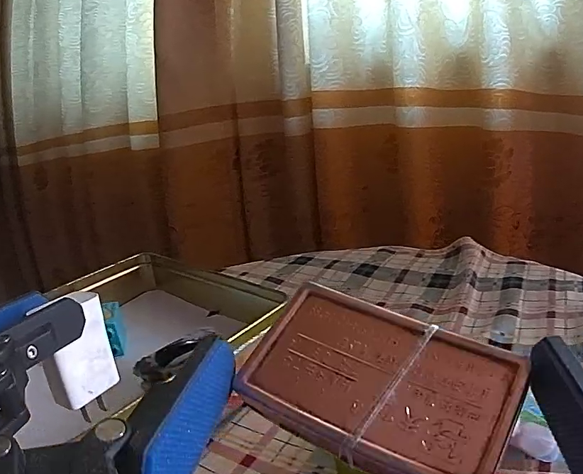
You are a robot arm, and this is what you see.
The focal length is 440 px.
Operator: Out of the point at <179, 336> and the point at <437, 119>, which is closer in?
Robot: The point at <179, 336>.
Operator: quick q: the point at <223, 52> under 48 inches from the cam? Return a boolean.
Robot: True
Operator: From the camera, how far is the point at <481, 389>, in inches?
Robot: About 3.8 inches.
Operator: Work out which of the point at <281, 396> and the point at <301, 65> is closer to the camera.
Robot: The point at <281, 396>.
Operator: What's the depth of the point at <223, 365> in this frame, in inches?
Robot: About 4.4 inches.
